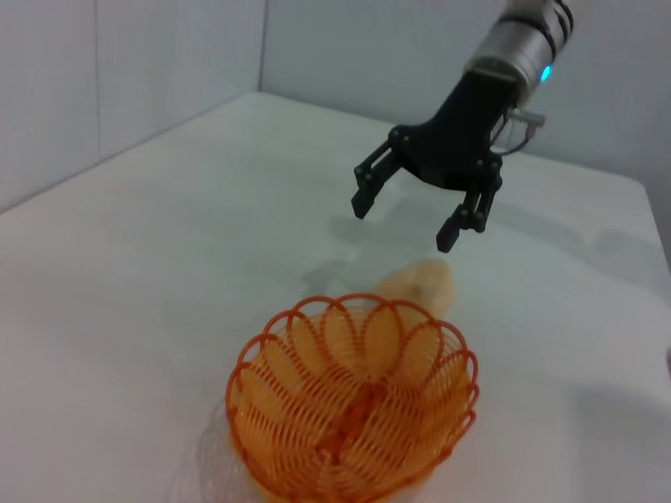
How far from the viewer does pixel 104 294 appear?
47.9cm

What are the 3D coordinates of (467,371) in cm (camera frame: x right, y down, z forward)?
(9.1, 7.7, 42.2)

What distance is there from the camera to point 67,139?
60.5 cm

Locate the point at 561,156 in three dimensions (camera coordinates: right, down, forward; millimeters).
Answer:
(336, -141, 929)

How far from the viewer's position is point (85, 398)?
0.387 metres

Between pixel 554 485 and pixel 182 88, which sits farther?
pixel 182 88

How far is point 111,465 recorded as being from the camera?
0.348m

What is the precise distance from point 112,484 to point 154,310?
157 mm

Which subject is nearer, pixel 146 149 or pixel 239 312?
pixel 239 312

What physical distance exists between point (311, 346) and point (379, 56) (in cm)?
59.8

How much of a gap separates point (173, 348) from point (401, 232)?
0.289 metres

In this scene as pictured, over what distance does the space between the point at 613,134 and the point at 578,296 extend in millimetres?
403

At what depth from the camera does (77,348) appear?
0.424 metres

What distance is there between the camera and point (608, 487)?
39.0 cm

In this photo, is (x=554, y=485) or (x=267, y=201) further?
(x=267, y=201)

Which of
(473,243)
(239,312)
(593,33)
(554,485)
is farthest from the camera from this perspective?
(593,33)

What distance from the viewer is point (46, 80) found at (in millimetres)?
554

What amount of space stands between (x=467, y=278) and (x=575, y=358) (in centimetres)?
12.2

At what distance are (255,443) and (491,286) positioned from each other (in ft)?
1.005

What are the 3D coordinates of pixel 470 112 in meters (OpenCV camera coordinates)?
(0.108, -0.108, 0.487)

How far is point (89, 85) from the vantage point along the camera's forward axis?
2.001 ft

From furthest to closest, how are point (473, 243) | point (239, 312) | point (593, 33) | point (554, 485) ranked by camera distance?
point (593, 33) → point (473, 243) → point (239, 312) → point (554, 485)

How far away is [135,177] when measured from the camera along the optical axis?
0.660m
